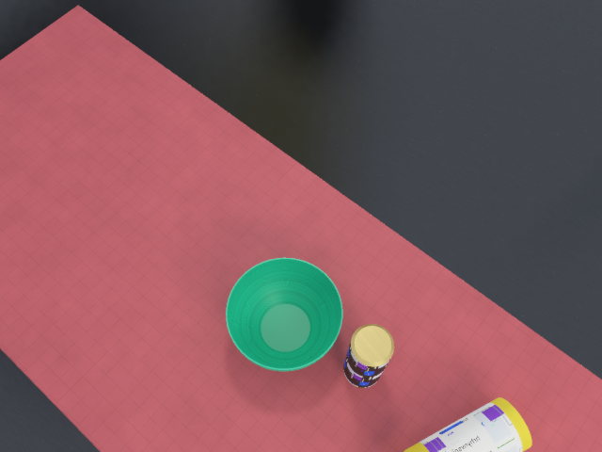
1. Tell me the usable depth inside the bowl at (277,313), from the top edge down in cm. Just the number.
7.3
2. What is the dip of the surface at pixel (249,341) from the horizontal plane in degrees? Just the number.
52
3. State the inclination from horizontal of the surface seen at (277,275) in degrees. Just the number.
63
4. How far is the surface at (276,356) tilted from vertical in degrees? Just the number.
44
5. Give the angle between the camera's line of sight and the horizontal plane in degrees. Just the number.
63
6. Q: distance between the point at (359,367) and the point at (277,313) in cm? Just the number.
17.8
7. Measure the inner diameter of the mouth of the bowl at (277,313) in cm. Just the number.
15.3
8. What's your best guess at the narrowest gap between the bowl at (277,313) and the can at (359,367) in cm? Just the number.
1.9
